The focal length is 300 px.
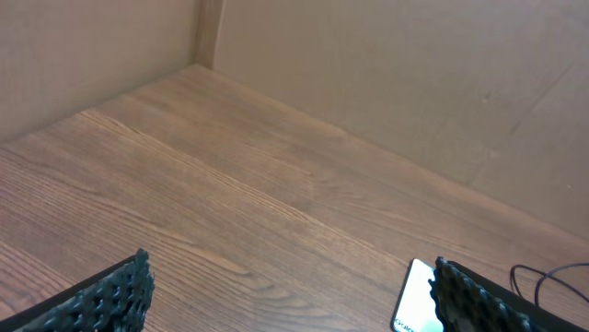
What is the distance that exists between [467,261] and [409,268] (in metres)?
0.15

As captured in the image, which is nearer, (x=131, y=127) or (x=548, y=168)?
(x=131, y=127)

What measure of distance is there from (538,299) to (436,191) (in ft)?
0.95

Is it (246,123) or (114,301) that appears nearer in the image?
(114,301)

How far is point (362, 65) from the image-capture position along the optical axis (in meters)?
0.76

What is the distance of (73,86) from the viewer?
0.57 metres

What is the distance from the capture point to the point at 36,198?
1.402 feet

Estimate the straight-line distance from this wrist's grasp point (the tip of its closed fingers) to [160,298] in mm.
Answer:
354

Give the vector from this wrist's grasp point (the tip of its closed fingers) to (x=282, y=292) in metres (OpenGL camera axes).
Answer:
(-0.018, -0.148, -0.335)

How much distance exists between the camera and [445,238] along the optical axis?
62.8cm

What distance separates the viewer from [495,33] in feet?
2.11

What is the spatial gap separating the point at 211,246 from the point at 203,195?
0.342ft

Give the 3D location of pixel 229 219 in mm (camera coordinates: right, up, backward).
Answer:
(-111, -87, -502)

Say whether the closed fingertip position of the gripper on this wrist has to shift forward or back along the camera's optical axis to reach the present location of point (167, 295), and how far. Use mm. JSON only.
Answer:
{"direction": "forward", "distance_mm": 285}

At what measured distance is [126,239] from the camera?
1.380 feet

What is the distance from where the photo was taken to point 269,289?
1.406 feet

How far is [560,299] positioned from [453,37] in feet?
1.93

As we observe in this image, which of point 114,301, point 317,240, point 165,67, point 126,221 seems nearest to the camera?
point 114,301

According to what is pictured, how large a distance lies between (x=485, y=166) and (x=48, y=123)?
1.00m

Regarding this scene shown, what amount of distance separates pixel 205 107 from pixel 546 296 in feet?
2.75

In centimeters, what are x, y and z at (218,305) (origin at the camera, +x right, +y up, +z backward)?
(-10.1, -18.2, -39.0)

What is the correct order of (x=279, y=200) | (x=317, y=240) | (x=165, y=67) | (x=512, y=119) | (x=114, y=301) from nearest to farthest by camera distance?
(x=114, y=301) < (x=317, y=240) < (x=279, y=200) < (x=512, y=119) < (x=165, y=67)

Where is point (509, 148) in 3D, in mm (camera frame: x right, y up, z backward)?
(541, 46, -748)

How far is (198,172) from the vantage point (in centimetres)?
56.1

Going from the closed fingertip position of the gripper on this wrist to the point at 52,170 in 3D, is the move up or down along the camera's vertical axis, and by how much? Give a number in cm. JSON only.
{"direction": "up", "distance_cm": 2.9}

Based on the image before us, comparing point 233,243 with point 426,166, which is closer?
point 233,243

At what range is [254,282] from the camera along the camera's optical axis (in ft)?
1.41
